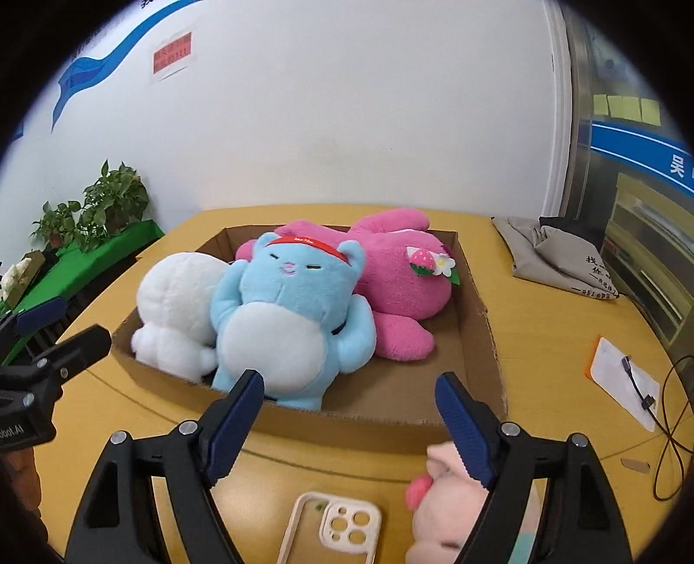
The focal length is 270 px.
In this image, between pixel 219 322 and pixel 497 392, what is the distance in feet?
0.92

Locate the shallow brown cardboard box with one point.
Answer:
(490, 330)

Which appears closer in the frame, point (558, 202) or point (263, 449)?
point (263, 449)

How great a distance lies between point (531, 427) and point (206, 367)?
1.254 ft

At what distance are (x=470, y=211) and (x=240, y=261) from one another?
77.5 centimetres

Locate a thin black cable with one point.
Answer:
[670,438]

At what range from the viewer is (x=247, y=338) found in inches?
8.81

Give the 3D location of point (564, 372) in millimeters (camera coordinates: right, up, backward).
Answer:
(307, -103, -279)

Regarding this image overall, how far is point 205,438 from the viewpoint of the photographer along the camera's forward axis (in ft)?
0.22

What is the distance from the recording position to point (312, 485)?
204 millimetres

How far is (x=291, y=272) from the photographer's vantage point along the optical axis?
0.24 meters

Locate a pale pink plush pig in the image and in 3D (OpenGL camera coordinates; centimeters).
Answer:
[438,508], at (5.6, -13.0, -12.3)

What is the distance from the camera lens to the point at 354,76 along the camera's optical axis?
0.59 metres

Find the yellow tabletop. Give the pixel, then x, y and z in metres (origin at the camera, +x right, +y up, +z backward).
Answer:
(542, 313), at (0.344, -0.022, -0.384)

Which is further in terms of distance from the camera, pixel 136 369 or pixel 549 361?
pixel 549 361

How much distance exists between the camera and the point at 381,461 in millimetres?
222

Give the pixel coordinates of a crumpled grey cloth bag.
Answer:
(560,256)

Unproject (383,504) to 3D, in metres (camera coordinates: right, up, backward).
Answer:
(0.031, -0.182, -0.187)

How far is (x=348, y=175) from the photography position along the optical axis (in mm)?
799

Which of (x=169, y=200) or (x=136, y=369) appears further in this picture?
(x=169, y=200)

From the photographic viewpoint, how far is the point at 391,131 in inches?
27.02

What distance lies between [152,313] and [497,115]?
3.145 feet
